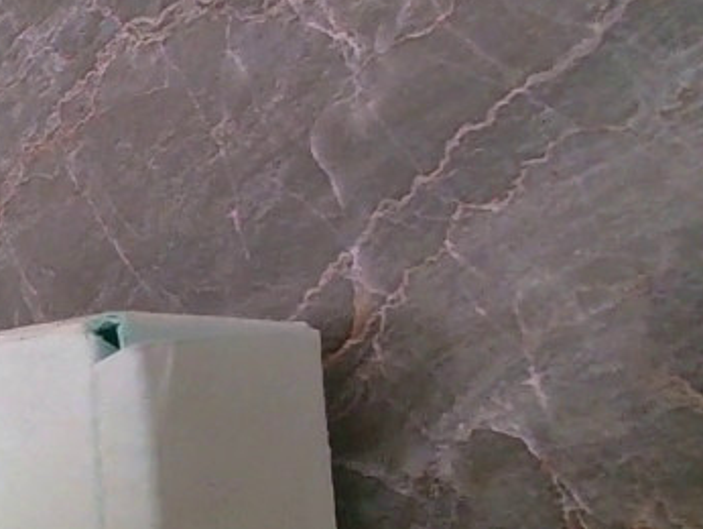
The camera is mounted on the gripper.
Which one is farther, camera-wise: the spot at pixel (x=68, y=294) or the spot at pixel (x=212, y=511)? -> The spot at pixel (x=68, y=294).
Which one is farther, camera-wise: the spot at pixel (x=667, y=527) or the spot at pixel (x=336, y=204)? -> The spot at pixel (x=336, y=204).
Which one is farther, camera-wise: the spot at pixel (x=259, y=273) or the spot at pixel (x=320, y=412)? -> The spot at pixel (x=259, y=273).
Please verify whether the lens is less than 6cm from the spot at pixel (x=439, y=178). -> No.
